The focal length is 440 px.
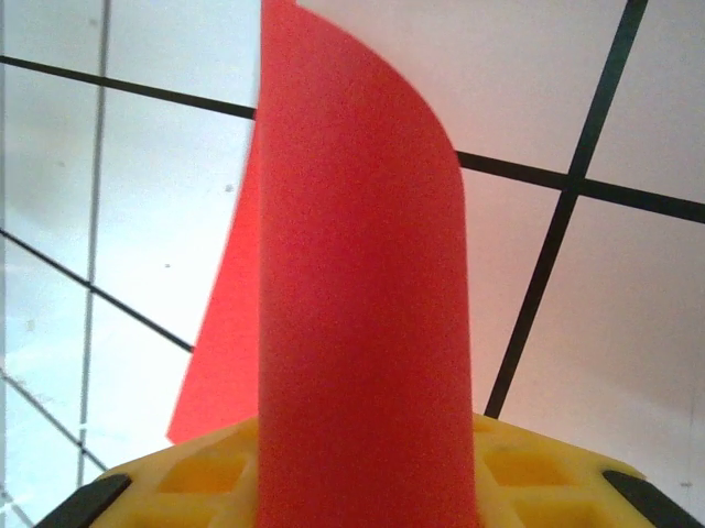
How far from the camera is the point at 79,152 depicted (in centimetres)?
21.1

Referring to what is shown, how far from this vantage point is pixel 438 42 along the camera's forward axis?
11.5cm

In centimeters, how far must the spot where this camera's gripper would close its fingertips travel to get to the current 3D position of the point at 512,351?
4.8

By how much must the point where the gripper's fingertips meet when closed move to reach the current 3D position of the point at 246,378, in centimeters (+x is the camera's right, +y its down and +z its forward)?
(-4.3, 0.8, 7.4)

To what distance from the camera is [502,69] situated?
108mm

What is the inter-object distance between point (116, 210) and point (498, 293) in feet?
0.572

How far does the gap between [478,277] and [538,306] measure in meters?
0.017

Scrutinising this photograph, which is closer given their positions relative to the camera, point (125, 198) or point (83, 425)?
point (125, 198)

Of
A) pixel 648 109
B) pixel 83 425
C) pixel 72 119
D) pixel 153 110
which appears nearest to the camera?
pixel 648 109

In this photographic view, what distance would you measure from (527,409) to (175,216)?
0.486 feet

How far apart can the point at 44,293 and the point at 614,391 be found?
28.1 cm

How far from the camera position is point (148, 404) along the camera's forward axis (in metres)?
0.208

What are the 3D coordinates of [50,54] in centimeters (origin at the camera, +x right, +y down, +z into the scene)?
(-14.9, -10.6, 21.3)

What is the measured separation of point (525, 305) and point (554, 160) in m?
0.037

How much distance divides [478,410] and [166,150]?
0.153 meters

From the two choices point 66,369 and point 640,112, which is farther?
point 66,369

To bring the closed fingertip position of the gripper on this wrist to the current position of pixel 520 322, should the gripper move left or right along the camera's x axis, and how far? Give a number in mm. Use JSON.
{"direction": "right", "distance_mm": 42}

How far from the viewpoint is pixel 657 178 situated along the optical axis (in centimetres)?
9.5

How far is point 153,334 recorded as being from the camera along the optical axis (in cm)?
19.8

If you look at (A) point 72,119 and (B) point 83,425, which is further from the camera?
(B) point 83,425

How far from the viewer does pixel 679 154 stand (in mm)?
92

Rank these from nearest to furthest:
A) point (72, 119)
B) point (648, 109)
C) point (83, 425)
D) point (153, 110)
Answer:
point (648, 109)
point (153, 110)
point (72, 119)
point (83, 425)

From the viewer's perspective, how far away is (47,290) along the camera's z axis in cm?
24.5

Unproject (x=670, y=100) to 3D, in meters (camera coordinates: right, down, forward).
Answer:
(0.068, -0.036, 0.092)

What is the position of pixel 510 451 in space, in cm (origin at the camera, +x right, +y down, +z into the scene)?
(2.6, 3.0, 7.0)

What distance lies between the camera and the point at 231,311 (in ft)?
0.548

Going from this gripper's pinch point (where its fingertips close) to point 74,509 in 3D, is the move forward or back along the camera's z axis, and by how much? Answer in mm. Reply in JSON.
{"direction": "back", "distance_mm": 36}
